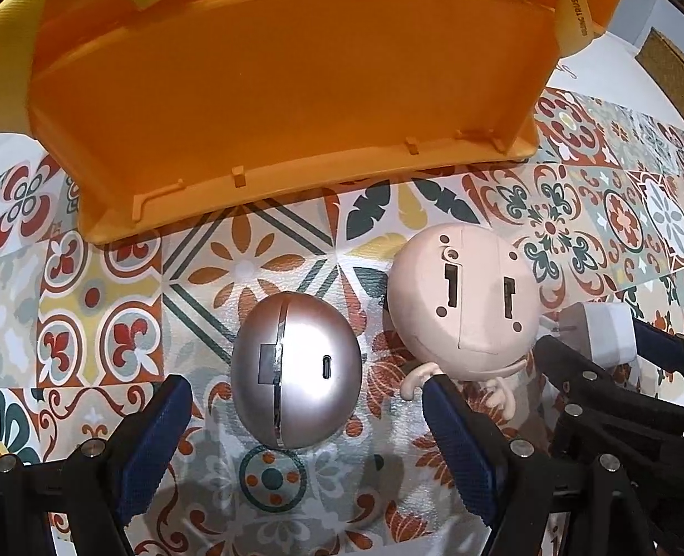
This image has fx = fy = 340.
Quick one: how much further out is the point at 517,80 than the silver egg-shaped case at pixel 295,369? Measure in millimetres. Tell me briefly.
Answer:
Around 20 millimetres, I think.
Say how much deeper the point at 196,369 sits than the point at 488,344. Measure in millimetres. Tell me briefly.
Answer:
Something like 25 millimetres.
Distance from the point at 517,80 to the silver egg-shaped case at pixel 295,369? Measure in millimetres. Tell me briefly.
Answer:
Roughly 175 millimetres.
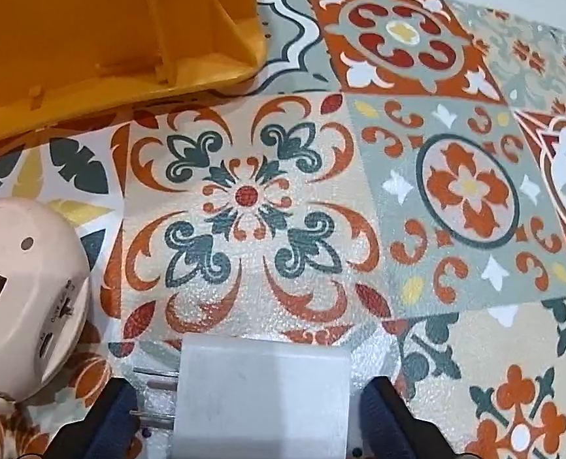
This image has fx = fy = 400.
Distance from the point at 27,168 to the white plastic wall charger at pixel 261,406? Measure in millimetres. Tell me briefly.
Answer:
Roughly 139 millimetres.
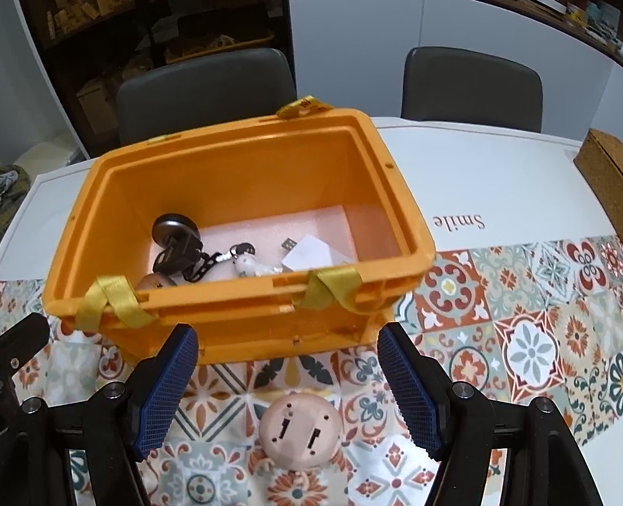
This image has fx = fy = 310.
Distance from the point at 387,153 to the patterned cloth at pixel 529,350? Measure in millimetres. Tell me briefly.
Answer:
Roughly 279 millimetres.
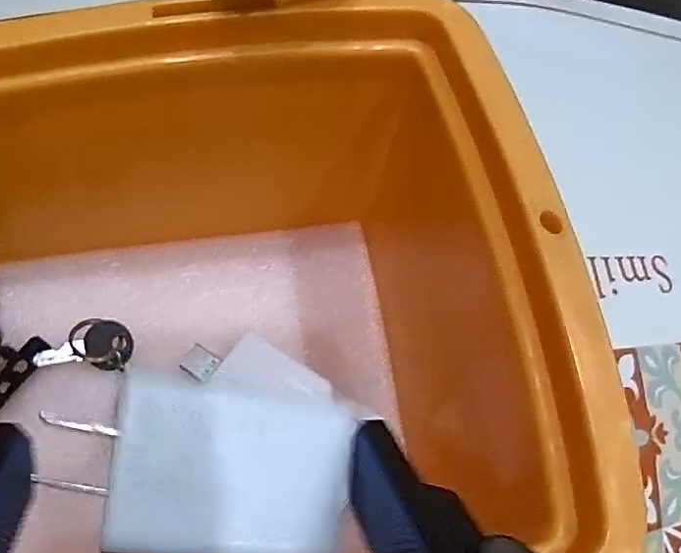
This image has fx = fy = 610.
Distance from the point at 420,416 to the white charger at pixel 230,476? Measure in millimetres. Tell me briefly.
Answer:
Roughly 153 millimetres.
